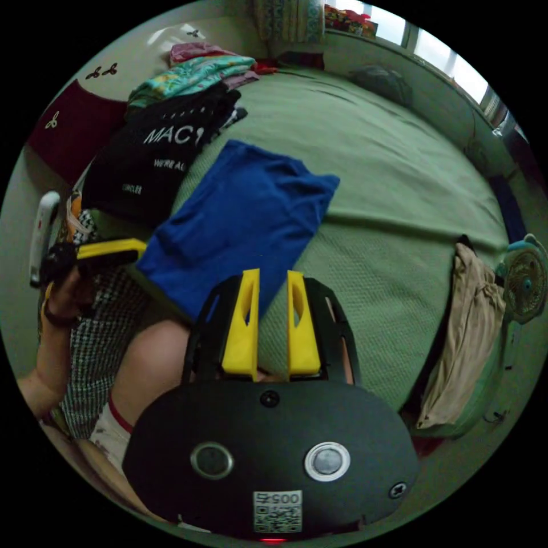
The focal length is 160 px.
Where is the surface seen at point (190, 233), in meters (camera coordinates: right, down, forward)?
(-0.164, -0.084, 0.275)

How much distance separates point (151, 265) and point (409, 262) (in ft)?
1.754

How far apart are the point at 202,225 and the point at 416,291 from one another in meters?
0.439

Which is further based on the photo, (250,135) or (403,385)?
(250,135)

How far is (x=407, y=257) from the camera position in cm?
26.1

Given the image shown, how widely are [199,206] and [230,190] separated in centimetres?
6.9

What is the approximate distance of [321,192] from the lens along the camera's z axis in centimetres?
27.3

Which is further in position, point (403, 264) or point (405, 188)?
point (405, 188)

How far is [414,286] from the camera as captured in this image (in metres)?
0.250

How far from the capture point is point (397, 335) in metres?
0.235

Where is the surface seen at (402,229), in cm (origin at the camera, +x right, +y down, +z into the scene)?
(26.5, -10.0, 26.6)

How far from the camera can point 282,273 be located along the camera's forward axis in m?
0.259

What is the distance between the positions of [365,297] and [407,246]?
6.07 inches

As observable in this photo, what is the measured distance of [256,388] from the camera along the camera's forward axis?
1.89 inches

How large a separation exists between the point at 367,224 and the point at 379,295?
136 millimetres

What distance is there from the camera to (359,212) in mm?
270

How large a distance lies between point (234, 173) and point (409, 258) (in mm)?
396

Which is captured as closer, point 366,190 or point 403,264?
point 403,264

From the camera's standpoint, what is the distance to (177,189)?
0.292m

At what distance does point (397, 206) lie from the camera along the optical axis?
0.286 metres

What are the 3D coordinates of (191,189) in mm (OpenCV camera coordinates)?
(-194, -202, 304)
